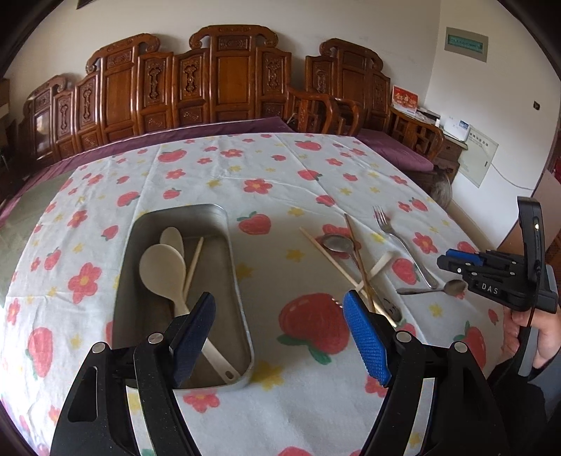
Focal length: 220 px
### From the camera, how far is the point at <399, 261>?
30 cm

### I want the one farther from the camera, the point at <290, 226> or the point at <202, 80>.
the point at <202, 80>

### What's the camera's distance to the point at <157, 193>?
36 cm

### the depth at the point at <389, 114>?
128 cm

